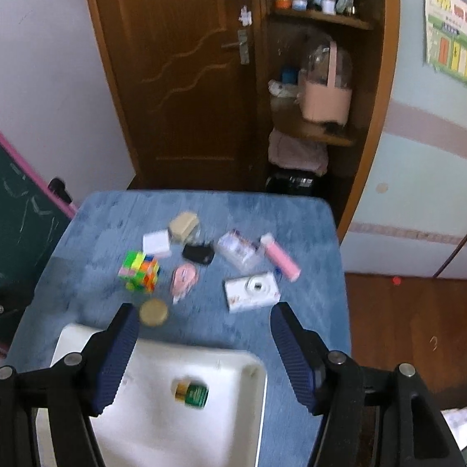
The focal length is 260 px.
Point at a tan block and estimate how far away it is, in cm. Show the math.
Location: (184, 227)
Edge pixels: (172, 237), (193, 213)
Size in pixels = √((193 - 172)² + (237 - 213)²) = 32 px
Physical size ≈ 6.6 cm
Depth = focal length · physical size / size in pixels = 260 · 6.6 / 32 = 53.6 cm
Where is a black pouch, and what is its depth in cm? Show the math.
Location: (198, 254)
Edge pixels: (181, 255), (214, 253)
Size in pixels = √((214 - 181)² + (255 - 253)²) = 33 px
Physical size ≈ 6.6 cm
Depth = focal length · physical size / size in pixels = 260 · 6.6 / 33 = 52.0 cm
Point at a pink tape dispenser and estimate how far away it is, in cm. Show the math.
Location: (184, 278)
Edge pixels: (171, 294), (193, 266)
Size in pixels = √((193 - 171)² + (294 - 266)²) = 36 px
Physical size ≈ 6.7 cm
Depth = focal length · physical size / size in pixels = 260 · 6.7 / 36 = 48.4 cm
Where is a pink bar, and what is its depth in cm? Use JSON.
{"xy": [279, 257], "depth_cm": 46.4}
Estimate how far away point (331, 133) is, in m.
0.739
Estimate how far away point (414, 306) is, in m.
0.977
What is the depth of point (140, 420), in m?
0.319
